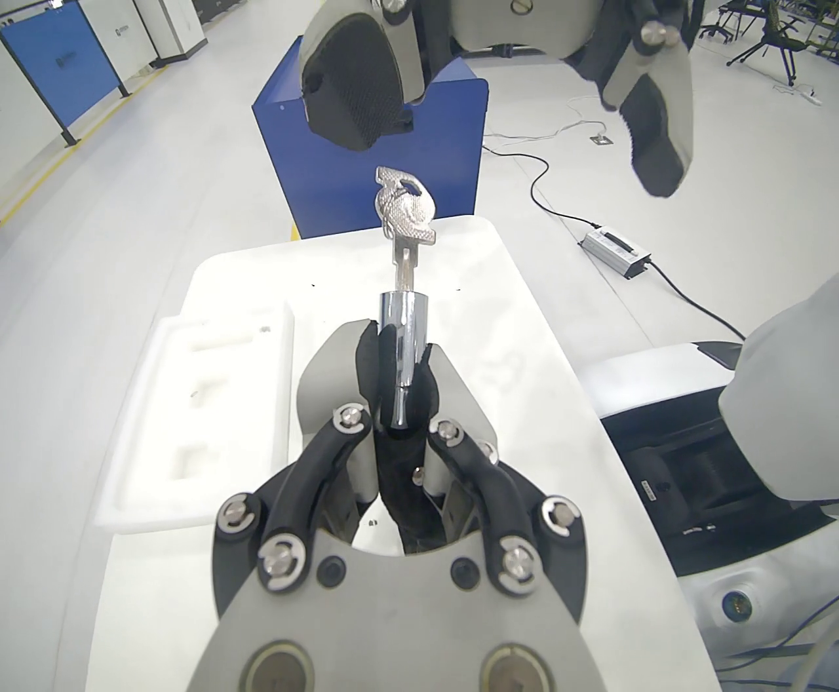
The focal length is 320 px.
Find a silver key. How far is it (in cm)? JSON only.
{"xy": [406, 208], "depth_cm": 12.4}
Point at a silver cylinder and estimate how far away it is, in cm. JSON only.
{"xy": [403, 308], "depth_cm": 11.7}
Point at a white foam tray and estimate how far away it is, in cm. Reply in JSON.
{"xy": [205, 428], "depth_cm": 38.0}
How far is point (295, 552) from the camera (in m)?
0.060
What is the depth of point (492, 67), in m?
3.017
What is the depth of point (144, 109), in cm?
316.9
